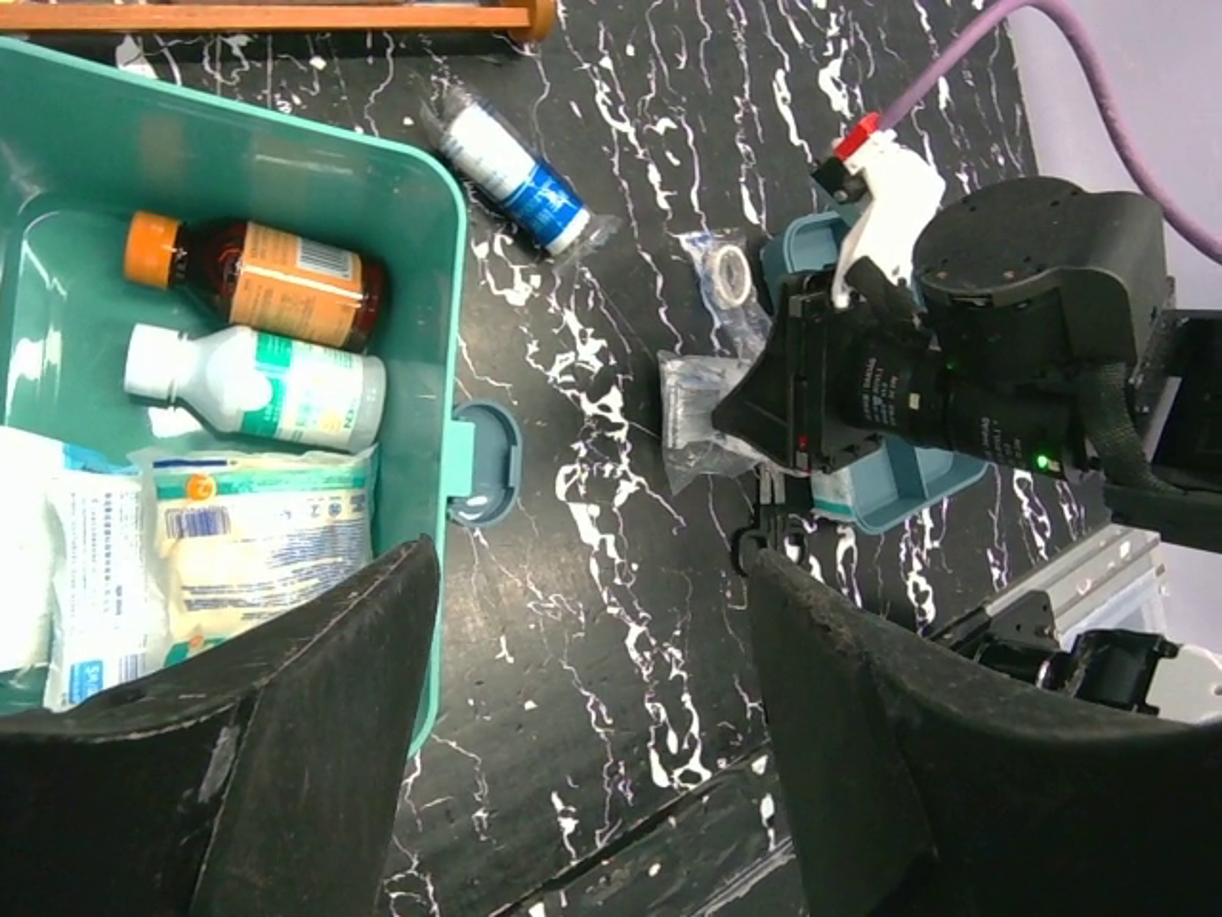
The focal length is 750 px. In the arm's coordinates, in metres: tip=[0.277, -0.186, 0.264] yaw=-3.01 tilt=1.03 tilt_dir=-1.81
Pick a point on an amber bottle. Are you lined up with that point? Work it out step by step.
Amber bottle: at (264, 277)
Spot straight below the gripper: (360, 531)
Error right in the picture: about -0.040 m
Error up in the picture: about 0.104 m
Picture right, in the arm's axes = (cos(yaw), sin(yaw)) = (cos(-3.01), sin(-3.01)) = (-0.991, -0.131)
Picture up, in the arm's axes = (-sin(yaw), cos(yaw)) = (0.131, -0.991)
Move = error right * picture right + error up * picture up = -0.040 * (-0.991, -0.131) + 0.104 * (0.131, -0.991) = (0.053, -0.098) m
Goal = tip + move = (0.277, -0.186) + (0.053, -0.098) = (0.330, -0.284) m
Distance to move = sqrt(0.053^2 + (-0.098)^2) = 0.111 m
Lined up (within 0.02 m)? 0.111 >= 0.02, so no
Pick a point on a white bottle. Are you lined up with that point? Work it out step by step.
White bottle: at (256, 383)
Spot straight below the gripper: (360, 531)
Error right in the picture: about -0.041 m
Error up in the picture: about 0.060 m
Picture right, in the arm's axes = (cos(yaw), sin(yaw)) = (cos(-3.01), sin(-3.01)) = (-0.991, -0.131)
Picture up, in the arm's axes = (-sin(yaw), cos(yaw)) = (0.131, -0.991)
Move = error right * picture right + error up * picture up = -0.041 * (-0.991, -0.131) + 0.060 * (0.131, -0.991) = (0.048, -0.054) m
Goal = tip + move = (0.277, -0.186) + (0.048, -0.054) = (0.325, -0.240) m
Distance to move = sqrt(0.048^2 + (-0.054)^2) = 0.072 m
Lined up (within 0.02 m)? 0.072 >= 0.02, so no
